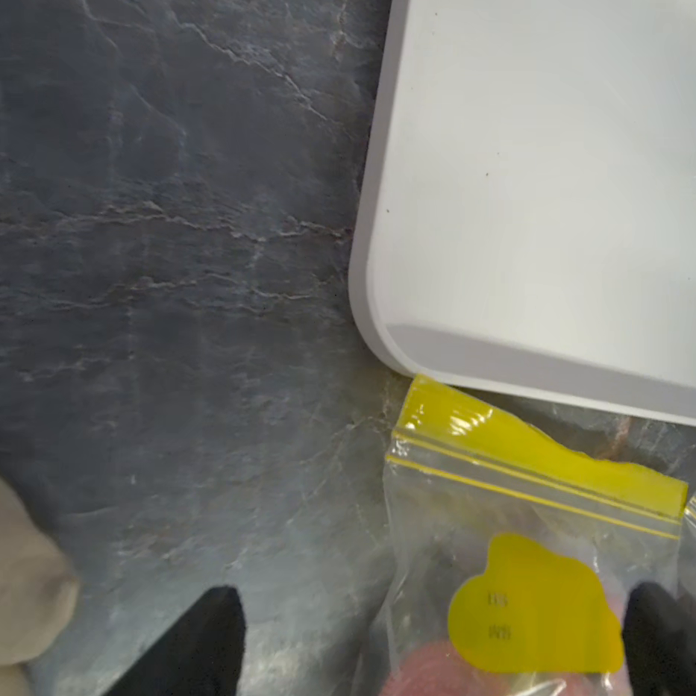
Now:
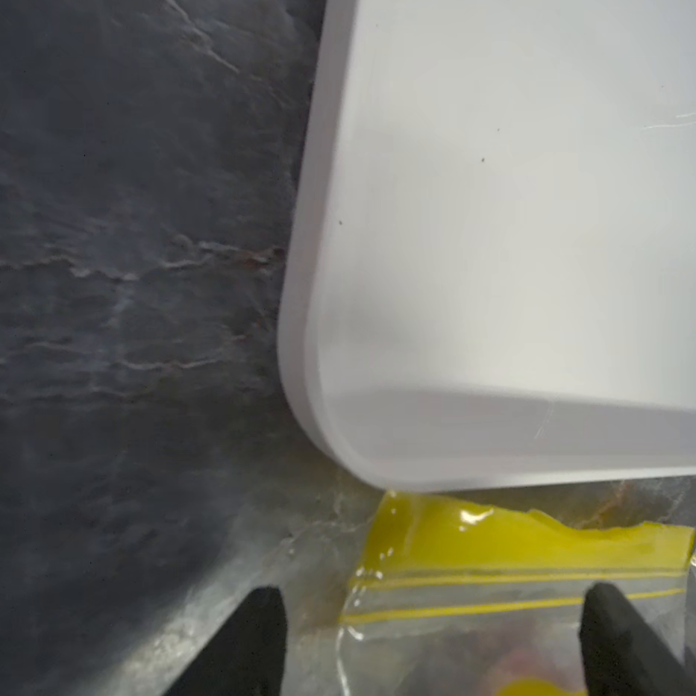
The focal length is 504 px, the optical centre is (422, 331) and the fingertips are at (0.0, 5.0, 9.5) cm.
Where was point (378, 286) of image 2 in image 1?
[413, 256]
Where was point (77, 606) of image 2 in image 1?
[225, 440]
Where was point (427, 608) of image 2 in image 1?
[448, 472]
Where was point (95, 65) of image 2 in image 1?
[248, 117]
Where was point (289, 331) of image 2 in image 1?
[356, 278]
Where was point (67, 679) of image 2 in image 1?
[217, 486]
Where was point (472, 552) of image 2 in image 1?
[482, 441]
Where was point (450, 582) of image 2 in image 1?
[464, 460]
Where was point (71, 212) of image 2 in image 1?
[232, 199]
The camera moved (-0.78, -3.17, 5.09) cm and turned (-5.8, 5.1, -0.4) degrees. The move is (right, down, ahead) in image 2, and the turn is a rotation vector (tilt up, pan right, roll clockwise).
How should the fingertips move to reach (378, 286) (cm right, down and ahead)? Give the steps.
Same point in image 1: (413, 256)
Lens distortion: small
Corrected for the turn = (413, 256) rotated by (5.8, -5.1, 0.4) degrees = (368, 202)
Parallax in y = 202 − 286 = -84 px
Pixels from centre = 202 − 331 = -129 px
Depth = (focal length × move down − pixels from centre × move ahead) ÷ parallax = (504 × (-3.17) − (-129) × 5.09) ÷ (-84) = (-1597.68 − (-656.61)) ÷ (-84) = -941.07 ÷ (-84) = 11.2 cm
Right of the camera = (x − centre x) × depth ÷ focal length = (378 − 422) × 11.2 ÷ 504 = -1.0 cm
Down from the camera = (y − centre y) × depth ÷ focal length = (286 − 331) × 11.2 ÷ 504 = -1.0 cm
Offset = (right, down, depth) − fingertips = (-1.0, -1.0, 11.2) − (0.0, 5.0, 9.5) = (-1.0, -6.0, 1.7) cm
If I closed now, would that point be between the fingertips? no
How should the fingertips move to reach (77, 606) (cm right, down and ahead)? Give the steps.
Same point in image 1: (225, 440)
Lens distortion: small
Corrected for the turn = (225, 440) rotated by (5.8, -5.1, 0.4) degrees = (175, 389)
Parallax in y = 389 − 606 = -217 px
Pixels from centre = 389 − 331 = 58 px
Depth = (focal length × move down − pixels from centre × move ahead) ÷ parallax = (504 × (-3.17) − 58 × 5.09) ÷ (-217) = (-1597.68 − 295.22) ÷ (-217) = -1892.9 ÷ (-217) = 8.7 cm
Right of the camera ≈ -6.0 cm
Down from the camera ≈ 4.5 cm
Offset = (right, down, depth) − fingertips = (-6.0, 4.5, 8.7) − (0.0, 5.0, 9.5) = (-6.0, -0.5, -0.8) cm
If I closed now, would that point be between the fingertips? no
